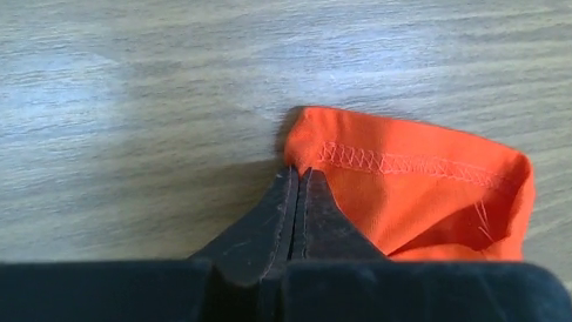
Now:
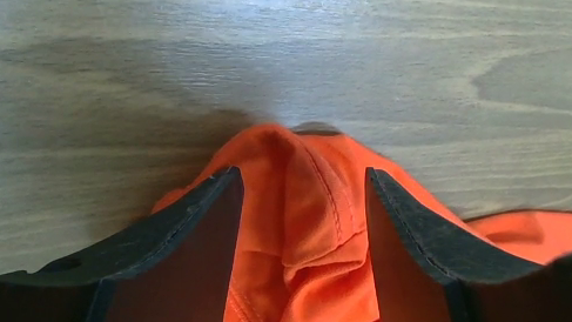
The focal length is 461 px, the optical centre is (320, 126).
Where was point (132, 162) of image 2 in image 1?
out of view
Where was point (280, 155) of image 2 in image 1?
moved
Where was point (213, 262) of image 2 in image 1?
on the gripper
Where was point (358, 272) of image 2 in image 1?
out of view
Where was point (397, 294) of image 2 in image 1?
on the gripper
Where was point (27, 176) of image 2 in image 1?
out of view
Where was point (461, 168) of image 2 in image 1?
out of view
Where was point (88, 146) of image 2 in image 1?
out of view
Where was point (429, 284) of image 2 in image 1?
on the gripper
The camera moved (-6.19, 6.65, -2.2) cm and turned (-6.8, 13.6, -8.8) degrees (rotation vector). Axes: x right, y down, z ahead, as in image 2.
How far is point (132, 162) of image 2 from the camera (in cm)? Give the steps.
Match in image 1: out of view, so can't triangulate
Depth ≈ 15.2 cm
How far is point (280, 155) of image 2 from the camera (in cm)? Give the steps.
Match in image 1: it moved, so can't triangulate
Depth ≈ 16.6 cm
